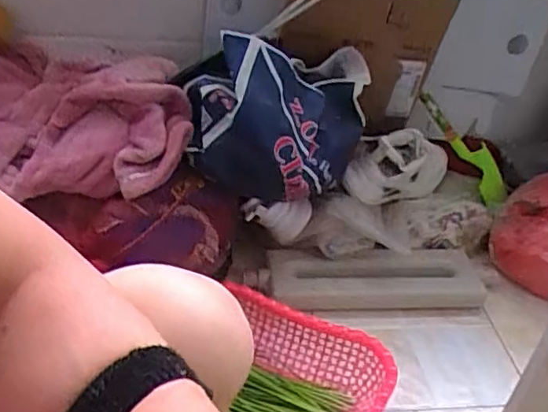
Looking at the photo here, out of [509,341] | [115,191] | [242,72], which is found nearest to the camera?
[242,72]

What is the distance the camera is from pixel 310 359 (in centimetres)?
84.2

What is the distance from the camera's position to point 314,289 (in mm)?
926

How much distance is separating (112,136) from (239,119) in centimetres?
17.8

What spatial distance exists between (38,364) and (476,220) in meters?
0.895

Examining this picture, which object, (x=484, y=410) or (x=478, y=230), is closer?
(x=484, y=410)

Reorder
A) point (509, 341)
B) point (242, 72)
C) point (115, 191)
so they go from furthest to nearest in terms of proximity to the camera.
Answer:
point (509, 341), point (115, 191), point (242, 72)

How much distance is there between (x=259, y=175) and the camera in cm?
82.1

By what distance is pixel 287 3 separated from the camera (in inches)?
32.00

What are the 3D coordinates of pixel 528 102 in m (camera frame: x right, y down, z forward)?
(0.478, -0.194, 1.105)

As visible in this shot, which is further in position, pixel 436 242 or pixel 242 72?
pixel 436 242

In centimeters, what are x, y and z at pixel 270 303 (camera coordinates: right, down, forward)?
(-0.5, 13.9, 83.7)

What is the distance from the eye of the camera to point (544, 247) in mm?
918

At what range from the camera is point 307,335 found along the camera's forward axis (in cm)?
83.2

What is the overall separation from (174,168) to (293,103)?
7.43 inches

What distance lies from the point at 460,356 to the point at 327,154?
38.0 cm

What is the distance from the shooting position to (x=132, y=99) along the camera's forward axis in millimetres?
808

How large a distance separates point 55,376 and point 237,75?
55.1 cm

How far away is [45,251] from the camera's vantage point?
0.867 ft

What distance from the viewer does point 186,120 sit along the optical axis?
2.629ft

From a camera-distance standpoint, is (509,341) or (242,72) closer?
(242,72)

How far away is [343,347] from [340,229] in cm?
19.1

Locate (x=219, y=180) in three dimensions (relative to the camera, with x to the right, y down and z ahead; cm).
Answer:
(-7.9, -3.7, 85.6)
